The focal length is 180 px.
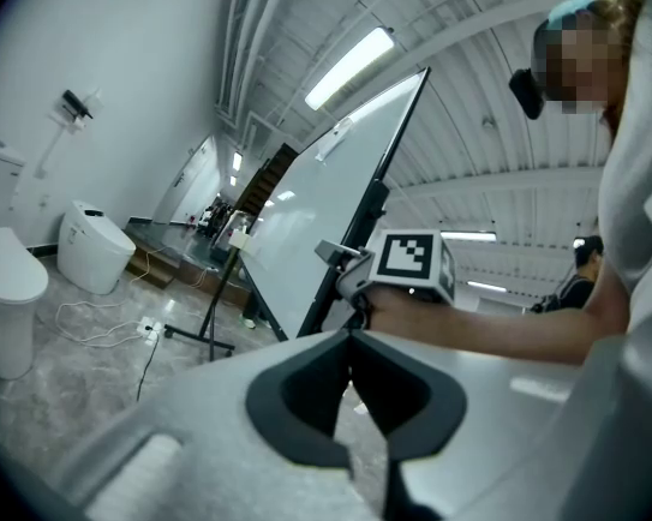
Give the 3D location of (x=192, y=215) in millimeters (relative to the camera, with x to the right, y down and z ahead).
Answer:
(-3561, -1119, 4195)

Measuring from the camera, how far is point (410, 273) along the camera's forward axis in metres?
0.156

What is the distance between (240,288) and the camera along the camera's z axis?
7.989ft

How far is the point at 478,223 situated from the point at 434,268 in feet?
11.209

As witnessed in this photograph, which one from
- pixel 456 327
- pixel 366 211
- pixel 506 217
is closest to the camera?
pixel 456 327

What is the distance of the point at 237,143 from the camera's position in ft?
10.486

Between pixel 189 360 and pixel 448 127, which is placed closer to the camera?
pixel 189 360

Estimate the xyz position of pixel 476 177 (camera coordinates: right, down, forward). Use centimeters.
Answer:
(181.2, -98.7, 163.4)

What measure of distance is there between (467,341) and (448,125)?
2.119 m

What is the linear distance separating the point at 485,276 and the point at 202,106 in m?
6.676

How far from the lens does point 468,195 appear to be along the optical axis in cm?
199.3

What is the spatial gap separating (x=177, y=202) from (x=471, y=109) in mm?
4813

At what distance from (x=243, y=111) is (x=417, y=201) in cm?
319.2

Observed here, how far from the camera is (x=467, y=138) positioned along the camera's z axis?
1281 mm

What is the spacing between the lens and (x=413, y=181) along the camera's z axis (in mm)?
2388

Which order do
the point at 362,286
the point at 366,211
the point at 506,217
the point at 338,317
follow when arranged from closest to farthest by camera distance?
the point at 362,286, the point at 338,317, the point at 366,211, the point at 506,217

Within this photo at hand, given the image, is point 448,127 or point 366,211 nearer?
point 366,211

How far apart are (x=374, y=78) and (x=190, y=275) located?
2985 millimetres

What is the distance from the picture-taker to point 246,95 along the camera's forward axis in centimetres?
177.1

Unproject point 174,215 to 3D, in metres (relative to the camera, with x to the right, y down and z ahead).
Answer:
(-3.295, -0.895, 3.277)

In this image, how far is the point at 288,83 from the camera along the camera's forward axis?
1.609 metres

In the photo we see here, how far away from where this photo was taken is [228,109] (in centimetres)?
206.0
